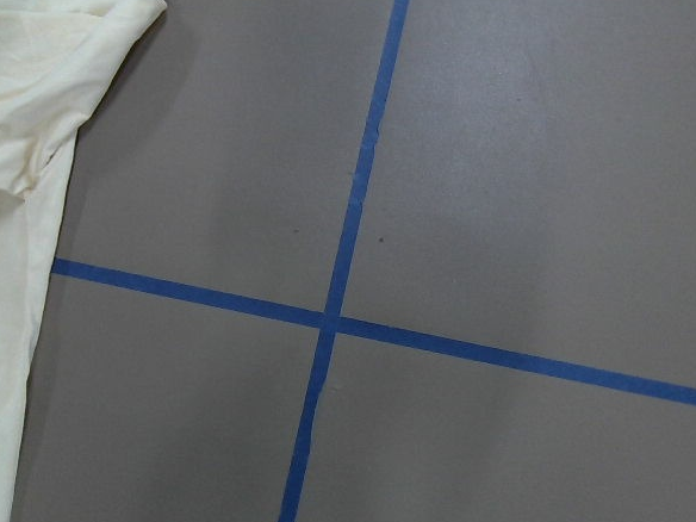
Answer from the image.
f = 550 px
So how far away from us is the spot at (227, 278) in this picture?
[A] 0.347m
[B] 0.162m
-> A
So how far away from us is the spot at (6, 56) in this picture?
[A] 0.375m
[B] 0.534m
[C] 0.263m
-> A
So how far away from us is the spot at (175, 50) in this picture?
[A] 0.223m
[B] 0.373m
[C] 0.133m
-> B
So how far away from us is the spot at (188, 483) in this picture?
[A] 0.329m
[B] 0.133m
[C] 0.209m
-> A
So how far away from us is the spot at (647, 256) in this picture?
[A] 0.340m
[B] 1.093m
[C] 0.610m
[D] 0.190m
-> A
